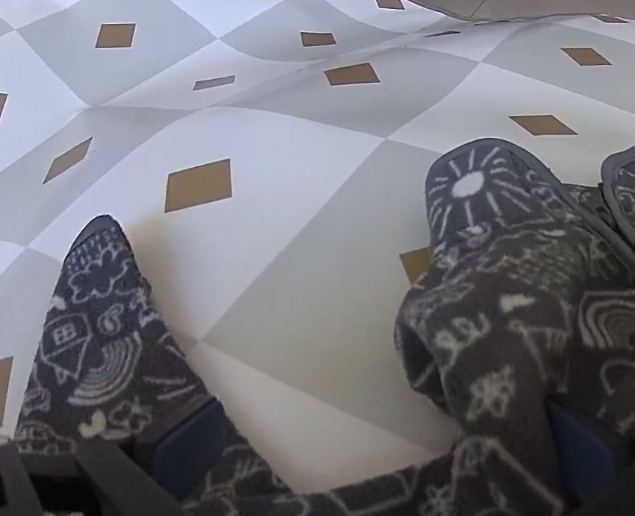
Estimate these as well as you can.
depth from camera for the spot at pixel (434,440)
Estimated at 21.1 centimeters.

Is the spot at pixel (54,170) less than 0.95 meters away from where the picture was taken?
Yep

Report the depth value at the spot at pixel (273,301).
Roughly 27.5 centimeters from the viewpoint.

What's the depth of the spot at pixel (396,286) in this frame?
Close to 27.4 centimeters.

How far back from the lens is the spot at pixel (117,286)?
Somewhere near 26.2 centimeters.

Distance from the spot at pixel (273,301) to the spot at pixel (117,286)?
Straight line: 7.8 centimeters.

